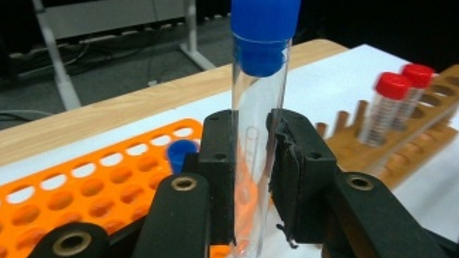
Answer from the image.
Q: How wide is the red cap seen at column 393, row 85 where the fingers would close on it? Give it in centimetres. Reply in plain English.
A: Width-wise, the red cap seen at column 393, row 85 comes in at 1.7 cm.
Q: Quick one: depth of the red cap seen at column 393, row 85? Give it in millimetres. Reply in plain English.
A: From the lens, the red cap seen at column 393, row 85 is about 197 mm away.
